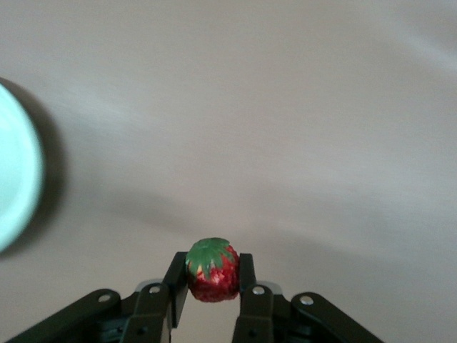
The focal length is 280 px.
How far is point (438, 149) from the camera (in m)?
0.282
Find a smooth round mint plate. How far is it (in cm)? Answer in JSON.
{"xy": [21, 153], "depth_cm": 27.4}
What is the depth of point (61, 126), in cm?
28.1
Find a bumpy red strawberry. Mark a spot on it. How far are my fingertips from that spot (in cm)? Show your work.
Where the fingertips would meet: pixel (213, 279), depth ≈ 16.4 cm
Bumpy red strawberry: pixel (211, 259), depth ≈ 14.0 cm
Forward = object depth - fingertip depth = 14.0 - 16.4 = -2.4 cm
Right of the fingertips ≈ 0.1 cm
Down from the fingertips ≈ -1.9 cm
Straight-line distance = √(forward² + right² + down²) = √((-2.4)² + 0.1² + (-1.9)²) = 3.1 cm
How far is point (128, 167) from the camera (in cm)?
28.4
